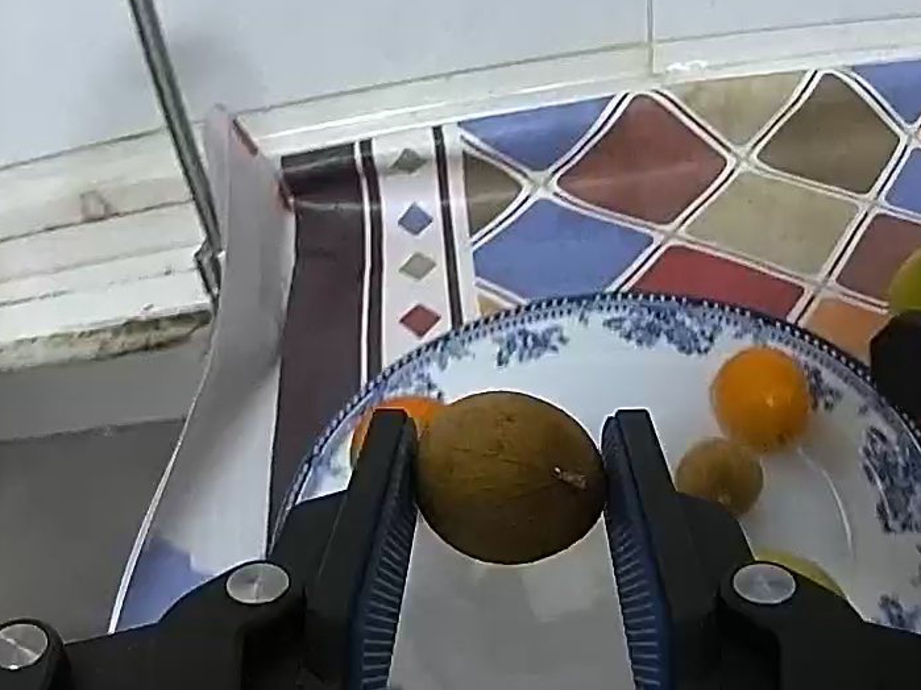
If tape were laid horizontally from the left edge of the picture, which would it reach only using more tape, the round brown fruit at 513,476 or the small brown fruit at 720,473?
the small brown fruit
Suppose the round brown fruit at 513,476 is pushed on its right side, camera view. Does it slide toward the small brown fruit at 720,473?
no
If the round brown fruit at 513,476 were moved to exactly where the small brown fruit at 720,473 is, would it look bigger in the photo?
no
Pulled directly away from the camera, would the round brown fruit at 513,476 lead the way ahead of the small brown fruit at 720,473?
no
